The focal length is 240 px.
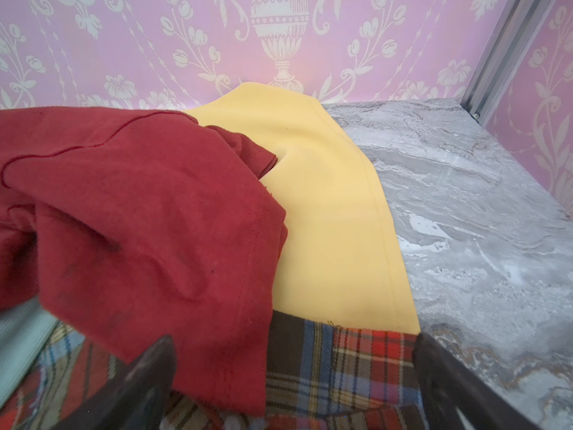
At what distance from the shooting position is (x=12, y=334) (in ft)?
0.362

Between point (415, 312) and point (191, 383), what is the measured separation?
0.146m

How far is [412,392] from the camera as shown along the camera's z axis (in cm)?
13.5

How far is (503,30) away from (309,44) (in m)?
0.272

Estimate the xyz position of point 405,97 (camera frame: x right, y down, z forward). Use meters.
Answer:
(0.207, -0.192, 0.412)

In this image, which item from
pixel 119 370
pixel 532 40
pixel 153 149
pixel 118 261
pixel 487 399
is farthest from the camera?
pixel 532 40

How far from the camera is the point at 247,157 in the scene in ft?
0.806

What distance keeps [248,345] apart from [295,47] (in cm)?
38.1

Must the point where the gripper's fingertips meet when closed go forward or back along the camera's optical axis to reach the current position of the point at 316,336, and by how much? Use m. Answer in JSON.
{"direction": "forward", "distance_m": 0.064}

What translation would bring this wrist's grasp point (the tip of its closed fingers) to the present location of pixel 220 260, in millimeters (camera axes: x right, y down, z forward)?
(-41, -23, 51)

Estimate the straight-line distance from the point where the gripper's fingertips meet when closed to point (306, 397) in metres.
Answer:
0.069

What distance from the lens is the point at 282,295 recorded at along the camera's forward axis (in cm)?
17.8

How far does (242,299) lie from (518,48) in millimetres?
477

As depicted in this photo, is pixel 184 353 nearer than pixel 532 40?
Yes

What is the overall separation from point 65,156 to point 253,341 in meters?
0.143

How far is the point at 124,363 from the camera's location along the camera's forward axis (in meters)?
0.104

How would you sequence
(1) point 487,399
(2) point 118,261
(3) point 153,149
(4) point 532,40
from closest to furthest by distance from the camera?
(1) point 487,399, (2) point 118,261, (3) point 153,149, (4) point 532,40

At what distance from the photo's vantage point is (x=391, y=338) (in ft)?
0.492

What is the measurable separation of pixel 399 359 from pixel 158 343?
131 mm

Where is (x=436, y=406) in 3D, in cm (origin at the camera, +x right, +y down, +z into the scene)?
(5.0, 6.0, 8.1)

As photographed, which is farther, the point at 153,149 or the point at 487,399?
the point at 153,149

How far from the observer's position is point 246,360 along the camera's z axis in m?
0.129

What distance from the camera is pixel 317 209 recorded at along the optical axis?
8.95 inches

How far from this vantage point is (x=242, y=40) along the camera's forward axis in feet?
1.167

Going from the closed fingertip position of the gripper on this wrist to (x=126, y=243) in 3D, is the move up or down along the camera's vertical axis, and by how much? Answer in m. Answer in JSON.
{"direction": "up", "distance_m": 0.034}

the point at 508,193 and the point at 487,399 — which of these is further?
the point at 508,193

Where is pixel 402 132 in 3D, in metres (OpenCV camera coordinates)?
(0.160, -0.107, 0.325)
